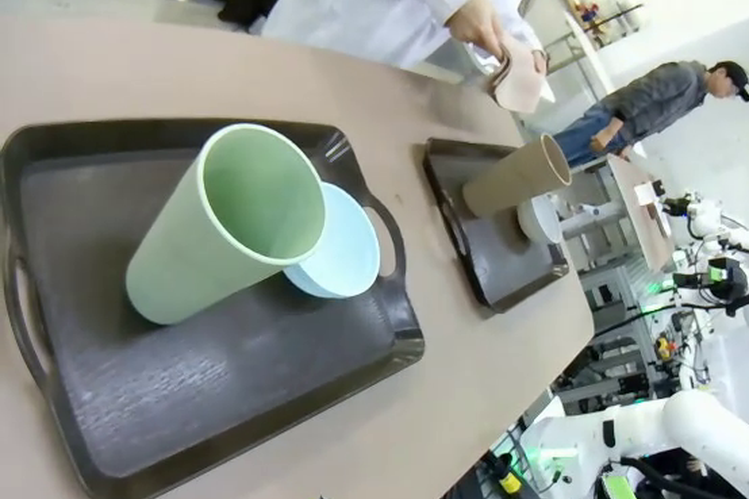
In a mirror-image copy of this picture, where would the brown cup at pixel <536, 171> be relative to the green cup at pixel <241, 218>: left or right?
Answer: left
Which side of the brown cup at pixel <536, 171>, left or right in the camera view, faces away from the green cup at pixel <241, 218>?
Answer: right
Using a depth slice that isolates whichever of the brown cup at pixel <536, 171> and the green cup at pixel <241, 218> is nearer, would the slice exclude the green cup at pixel <241, 218>?
Answer: no
Which side of centre would the bare dark tray at pixel <154, 405> appear on in a copy of this photo wrongly mirrored left-to-right twice, left or right?
Answer: left
